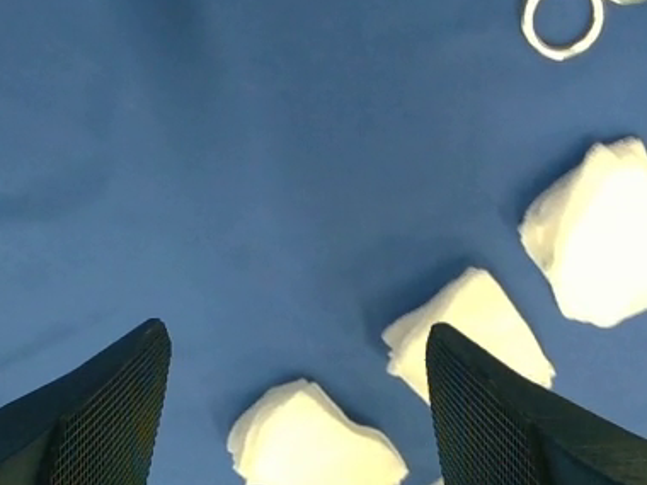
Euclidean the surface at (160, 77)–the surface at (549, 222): 14.6 cm
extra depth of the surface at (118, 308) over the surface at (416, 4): 4.6 cm
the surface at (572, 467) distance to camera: 7.2 cm
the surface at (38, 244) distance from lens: 24.7 cm
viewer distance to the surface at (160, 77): 22.2 cm
